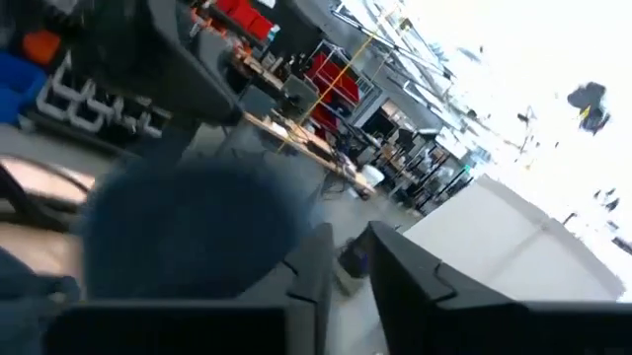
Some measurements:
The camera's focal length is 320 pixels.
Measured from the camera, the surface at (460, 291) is 6.0 cm away.
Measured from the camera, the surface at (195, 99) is 17.1 cm away.
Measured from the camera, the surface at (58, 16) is 16.2 cm away.
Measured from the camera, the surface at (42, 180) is 62.4 cm away.
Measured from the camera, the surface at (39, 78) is 182.5 cm away.
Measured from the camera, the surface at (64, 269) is 53.4 cm away.
